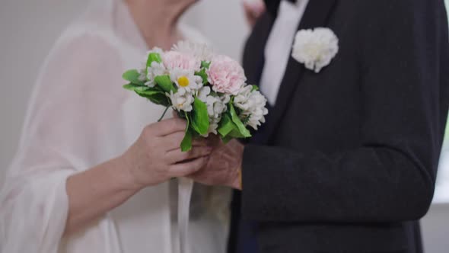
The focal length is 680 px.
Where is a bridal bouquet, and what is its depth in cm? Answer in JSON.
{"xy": [200, 91], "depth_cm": 98.7}
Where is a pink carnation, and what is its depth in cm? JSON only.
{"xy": [226, 75], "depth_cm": 99.3}
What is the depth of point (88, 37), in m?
1.241
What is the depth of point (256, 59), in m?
1.344
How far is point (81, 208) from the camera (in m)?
1.168
